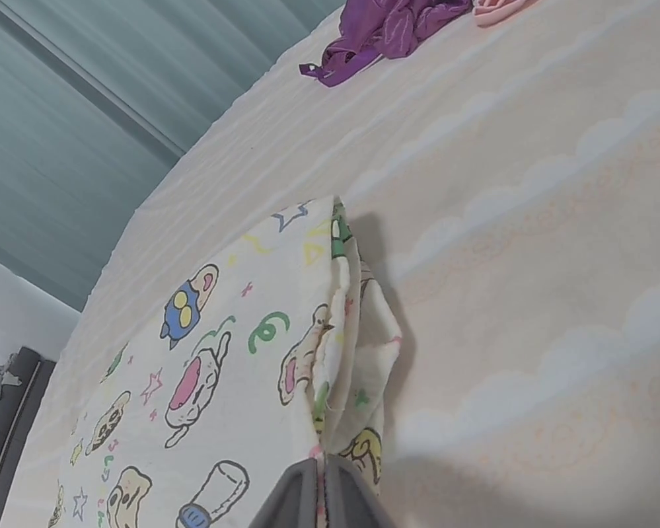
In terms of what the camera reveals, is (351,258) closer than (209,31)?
Yes

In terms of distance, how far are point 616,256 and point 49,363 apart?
263.5cm

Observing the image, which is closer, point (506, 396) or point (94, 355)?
point (506, 396)

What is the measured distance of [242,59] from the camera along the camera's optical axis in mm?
1283

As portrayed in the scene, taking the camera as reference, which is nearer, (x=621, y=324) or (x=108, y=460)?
(x=621, y=324)

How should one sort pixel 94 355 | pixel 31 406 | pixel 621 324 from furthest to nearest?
pixel 31 406
pixel 94 355
pixel 621 324

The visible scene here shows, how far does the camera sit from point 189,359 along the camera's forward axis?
0.517ft

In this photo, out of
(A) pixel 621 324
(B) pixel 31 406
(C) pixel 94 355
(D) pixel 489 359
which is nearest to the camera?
(A) pixel 621 324

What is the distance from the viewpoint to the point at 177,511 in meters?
0.101

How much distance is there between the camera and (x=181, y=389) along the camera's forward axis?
14.8 cm

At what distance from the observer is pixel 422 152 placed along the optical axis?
0.632ft

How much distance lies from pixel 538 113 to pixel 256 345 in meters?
0.173

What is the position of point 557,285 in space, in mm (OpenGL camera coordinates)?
(76, -6, -102)

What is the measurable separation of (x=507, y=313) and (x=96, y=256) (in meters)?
2.229

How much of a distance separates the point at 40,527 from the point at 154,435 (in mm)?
397

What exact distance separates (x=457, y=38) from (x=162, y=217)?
659 millimetres

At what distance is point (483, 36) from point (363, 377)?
0.892 ft

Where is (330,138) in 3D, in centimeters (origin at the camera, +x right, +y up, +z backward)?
(0.1, 11.3, -30.0)

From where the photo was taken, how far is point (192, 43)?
1.209 meters

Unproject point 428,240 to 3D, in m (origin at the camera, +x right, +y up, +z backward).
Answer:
(0.045, 0.011, -0.153)

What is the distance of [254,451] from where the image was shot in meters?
0.102

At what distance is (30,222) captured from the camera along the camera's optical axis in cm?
158.1

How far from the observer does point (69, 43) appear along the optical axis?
1.092 meters
